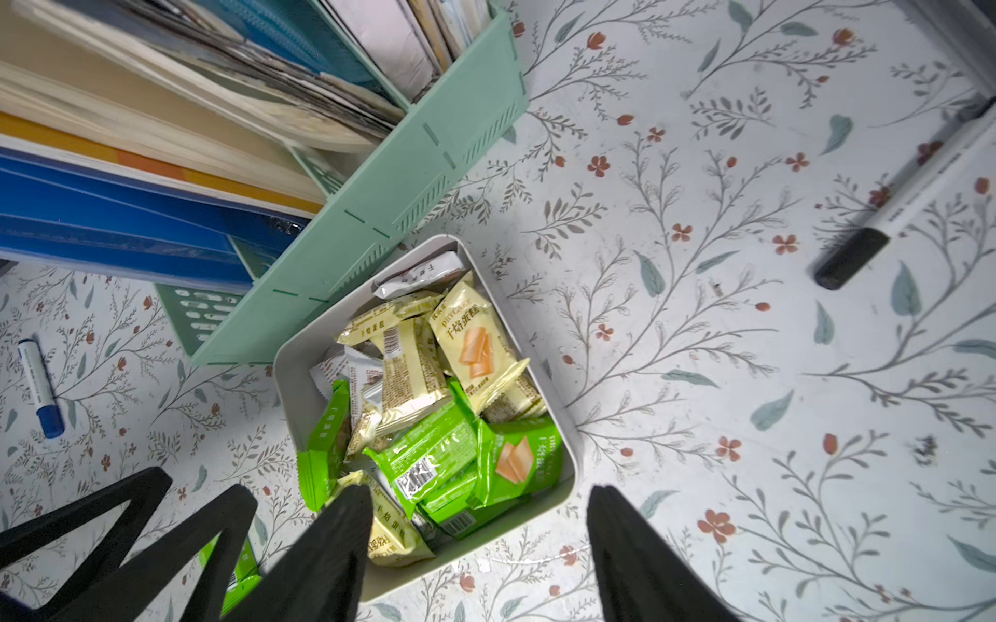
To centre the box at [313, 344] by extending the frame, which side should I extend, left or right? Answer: left
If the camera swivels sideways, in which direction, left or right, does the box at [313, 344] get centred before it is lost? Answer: left
